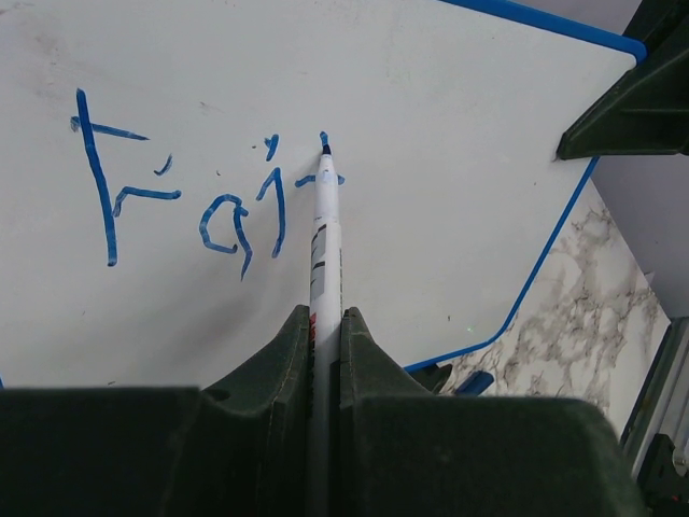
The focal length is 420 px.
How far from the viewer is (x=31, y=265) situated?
0.406ft

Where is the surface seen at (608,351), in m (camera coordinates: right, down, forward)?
(0.289, 0.097, 0.461)

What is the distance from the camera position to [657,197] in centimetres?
53.7

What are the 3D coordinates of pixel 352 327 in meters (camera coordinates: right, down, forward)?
(0.001, 0.018, 0.119)

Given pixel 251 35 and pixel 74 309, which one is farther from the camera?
pixel 74 309

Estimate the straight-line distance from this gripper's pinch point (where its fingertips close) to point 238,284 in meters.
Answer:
0.042

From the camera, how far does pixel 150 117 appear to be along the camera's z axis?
117mm

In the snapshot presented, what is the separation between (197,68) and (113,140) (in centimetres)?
3.1

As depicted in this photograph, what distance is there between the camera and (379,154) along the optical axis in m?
0.165

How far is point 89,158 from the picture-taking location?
0.115 m

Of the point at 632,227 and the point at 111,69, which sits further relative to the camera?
the point at 632,227

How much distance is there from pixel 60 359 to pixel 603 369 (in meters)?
0.489

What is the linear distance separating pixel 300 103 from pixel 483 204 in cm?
12.0

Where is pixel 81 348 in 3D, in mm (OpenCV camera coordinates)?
(-95, 30, 148)

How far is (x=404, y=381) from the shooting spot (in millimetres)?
84

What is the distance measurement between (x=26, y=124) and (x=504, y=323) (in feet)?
0.972

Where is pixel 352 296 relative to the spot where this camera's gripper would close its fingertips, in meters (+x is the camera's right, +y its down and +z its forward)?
(0.009, -0.002, 0.058)

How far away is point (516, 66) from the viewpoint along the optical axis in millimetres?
176

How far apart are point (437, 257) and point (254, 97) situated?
131 mm

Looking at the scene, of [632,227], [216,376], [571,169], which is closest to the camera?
[216,376]

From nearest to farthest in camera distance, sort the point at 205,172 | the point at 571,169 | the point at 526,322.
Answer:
the point at 205,172, the point at 571,169, the point at 526,322

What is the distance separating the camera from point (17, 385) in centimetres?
14.4

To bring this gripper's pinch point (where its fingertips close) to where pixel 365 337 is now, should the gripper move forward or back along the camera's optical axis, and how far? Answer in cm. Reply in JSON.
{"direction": "back", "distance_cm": 3.7}

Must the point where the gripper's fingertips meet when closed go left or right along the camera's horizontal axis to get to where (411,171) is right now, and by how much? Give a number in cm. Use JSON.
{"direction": "right", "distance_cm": 3.4}

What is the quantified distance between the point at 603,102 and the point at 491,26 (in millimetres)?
96

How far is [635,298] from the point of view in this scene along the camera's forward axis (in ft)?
1.702

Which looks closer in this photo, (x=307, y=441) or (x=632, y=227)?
(x=307, y=441)
